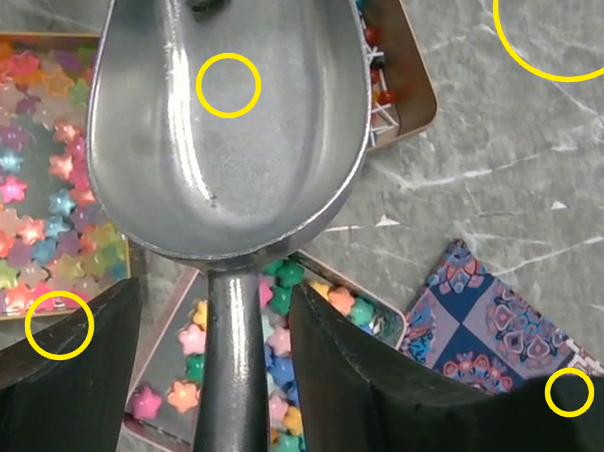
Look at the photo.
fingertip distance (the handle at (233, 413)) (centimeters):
4.3
